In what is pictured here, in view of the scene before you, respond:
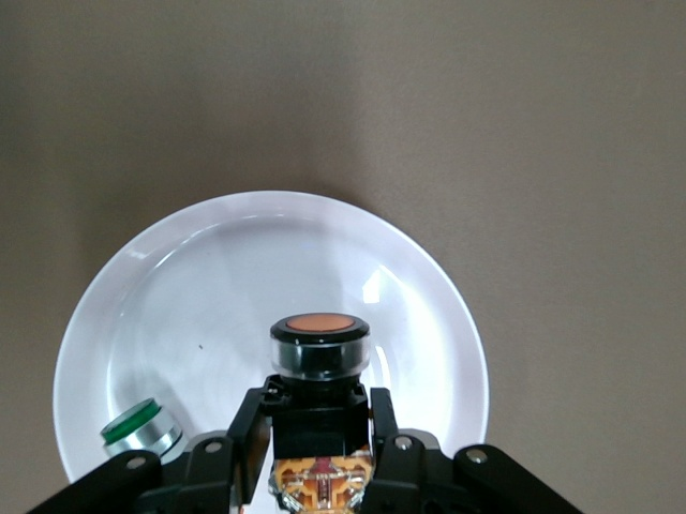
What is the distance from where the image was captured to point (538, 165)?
0.629 ft

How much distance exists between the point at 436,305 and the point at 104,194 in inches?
6.16

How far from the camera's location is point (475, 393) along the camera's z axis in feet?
0.610

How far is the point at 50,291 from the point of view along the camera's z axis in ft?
0.611

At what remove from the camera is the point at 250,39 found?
0.594ft

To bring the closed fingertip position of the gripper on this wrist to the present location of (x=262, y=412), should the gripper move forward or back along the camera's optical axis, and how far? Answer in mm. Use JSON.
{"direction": "back", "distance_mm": 21}

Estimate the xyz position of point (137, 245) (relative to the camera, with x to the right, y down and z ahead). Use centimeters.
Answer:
(-8.7, -0.5, 17.3)

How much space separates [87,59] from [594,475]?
30.9 cm

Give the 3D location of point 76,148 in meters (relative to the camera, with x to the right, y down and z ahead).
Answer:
(-0.119, -0.049, 0.182)

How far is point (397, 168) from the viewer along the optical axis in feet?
0.620

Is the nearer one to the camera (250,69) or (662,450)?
(250,69)

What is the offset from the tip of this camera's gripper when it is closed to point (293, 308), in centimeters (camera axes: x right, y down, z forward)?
(-1.3, -3.7, 2.4)

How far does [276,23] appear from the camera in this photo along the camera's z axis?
0.181 metres

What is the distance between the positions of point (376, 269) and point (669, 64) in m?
0.166

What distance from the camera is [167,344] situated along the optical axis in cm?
18.7

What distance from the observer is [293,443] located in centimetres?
13.6

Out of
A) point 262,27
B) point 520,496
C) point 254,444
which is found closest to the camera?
point 520,496

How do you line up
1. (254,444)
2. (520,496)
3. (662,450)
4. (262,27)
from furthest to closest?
(662,450)
(262,27)
(254,444)
(520,496)

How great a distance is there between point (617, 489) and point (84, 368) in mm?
262

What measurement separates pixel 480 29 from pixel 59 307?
0.751 ft

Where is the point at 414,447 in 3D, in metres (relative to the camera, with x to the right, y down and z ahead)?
(0.019, 0.052, 0.114)

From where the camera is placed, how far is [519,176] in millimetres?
192

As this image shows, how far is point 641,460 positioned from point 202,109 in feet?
0.892

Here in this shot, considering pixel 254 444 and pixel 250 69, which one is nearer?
pixel 254 444

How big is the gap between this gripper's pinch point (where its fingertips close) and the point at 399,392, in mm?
45

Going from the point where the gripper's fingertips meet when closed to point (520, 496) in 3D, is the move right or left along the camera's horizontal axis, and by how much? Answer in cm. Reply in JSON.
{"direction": "right", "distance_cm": 5.0}

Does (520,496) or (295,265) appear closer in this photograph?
(520,496)
